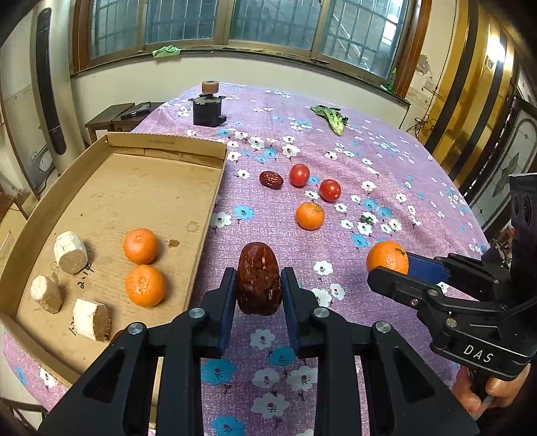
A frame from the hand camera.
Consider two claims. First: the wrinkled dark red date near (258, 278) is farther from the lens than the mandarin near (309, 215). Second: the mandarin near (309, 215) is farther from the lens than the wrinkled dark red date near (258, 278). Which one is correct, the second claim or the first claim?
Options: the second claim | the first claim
the second claim
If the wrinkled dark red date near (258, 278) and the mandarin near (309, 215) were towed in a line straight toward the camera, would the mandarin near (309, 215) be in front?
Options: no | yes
no
